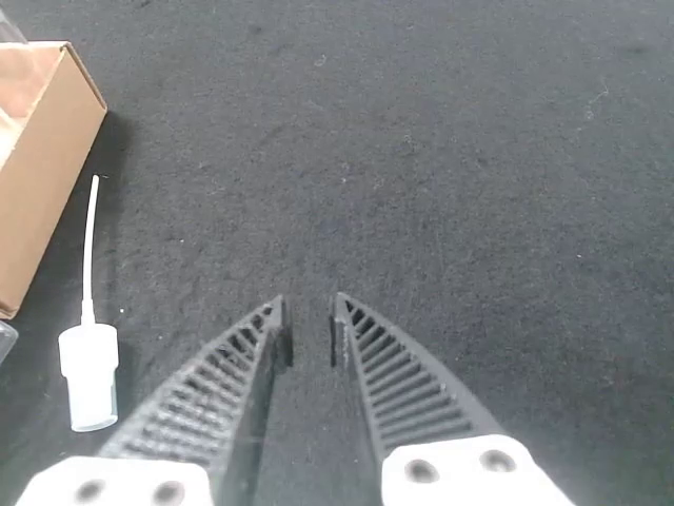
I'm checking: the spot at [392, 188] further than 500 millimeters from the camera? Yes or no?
No.
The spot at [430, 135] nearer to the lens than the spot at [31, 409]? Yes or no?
No.
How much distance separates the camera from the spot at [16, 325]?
That's 241 millimeters.
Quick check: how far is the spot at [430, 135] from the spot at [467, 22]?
Best guess: 111 millimeters.
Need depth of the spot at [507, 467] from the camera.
It's roughly 80 millimeters from the lens.
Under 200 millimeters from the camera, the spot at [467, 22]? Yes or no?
No.
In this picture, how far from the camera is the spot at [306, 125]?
Roughly 294 millimeters from the viewpoint.
